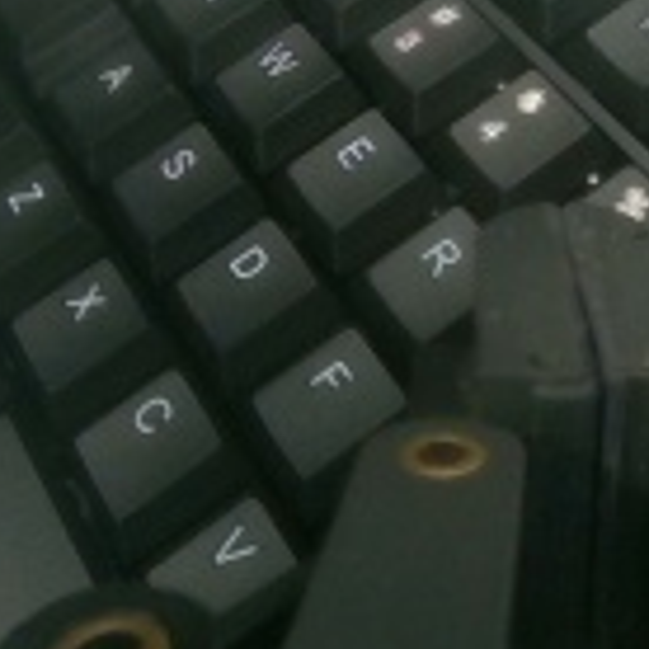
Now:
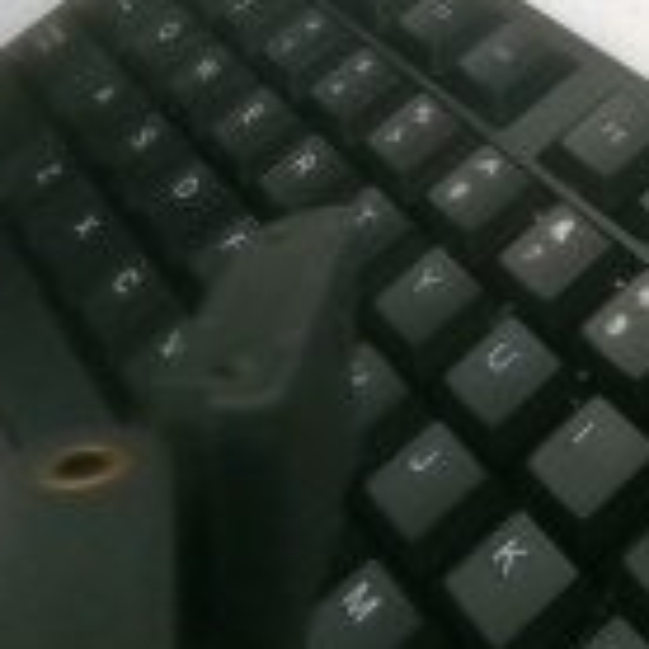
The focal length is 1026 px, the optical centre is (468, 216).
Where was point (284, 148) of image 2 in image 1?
[407, 220]
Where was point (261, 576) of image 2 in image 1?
on the gripper
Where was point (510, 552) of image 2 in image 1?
out of view
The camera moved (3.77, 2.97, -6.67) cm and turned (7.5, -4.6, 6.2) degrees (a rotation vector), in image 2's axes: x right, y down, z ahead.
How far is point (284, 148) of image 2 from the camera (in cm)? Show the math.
Same point in image 1: (407, 220)
Lens distortion: small
Without the rotation = (407, 220) rotated by (-7.5, 4.6, -6.2) degrees = (497, 357)
Disparity in x = 497 − 284 = 213 px
Pixels from centre = 497 − 468 = 29 px
Depth = (focal length × move right − pixels from centre × move ahead) / disparity = (1026 × 3.77 − 29 × (-6.67)) / 213 = (3868.02 − (-193.43)) / 213 = 4061.45 / 213 = 19.1 cm
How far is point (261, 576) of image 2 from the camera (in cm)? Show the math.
Same point in image 1: it moves with the camera, so can't triangulate
Depth ≈ 7.1 cm
